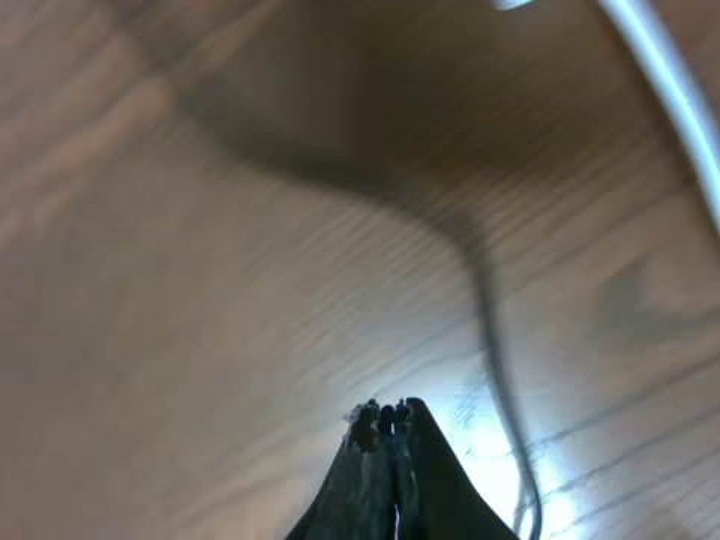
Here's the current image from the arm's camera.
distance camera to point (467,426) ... 22 centimetres.
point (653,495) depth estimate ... 21 centimetres.
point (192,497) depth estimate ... 24 centimetres.
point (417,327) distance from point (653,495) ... 13 centimetres.
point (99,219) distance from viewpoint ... 24 centimetres.
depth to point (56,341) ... 25 centimetres.
